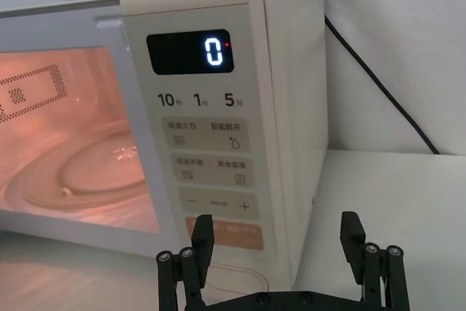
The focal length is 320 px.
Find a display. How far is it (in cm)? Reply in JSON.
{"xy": [199, 52], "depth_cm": 18.1}
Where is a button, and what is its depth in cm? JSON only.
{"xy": [230, 204], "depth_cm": 21.9}
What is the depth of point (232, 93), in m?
0.19
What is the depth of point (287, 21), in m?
0.23
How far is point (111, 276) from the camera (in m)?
0.32
